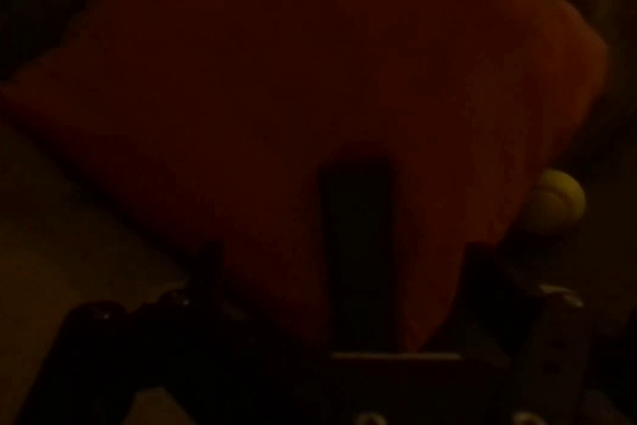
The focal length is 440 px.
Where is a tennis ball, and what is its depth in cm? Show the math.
Location: (554, 201)
Endpoints: (541, 234), (570, 176)
Size in the image = √((570 − 541)² + (234 − 176)²) = 65 px
Physical size ≈ 6.1 cm
Distance from the camera = focal length × physical size / size in the image = 440 × 6.1 / 65 = 41.3 cm
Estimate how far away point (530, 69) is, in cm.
32.5
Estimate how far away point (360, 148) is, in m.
0.324
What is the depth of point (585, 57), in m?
0.355
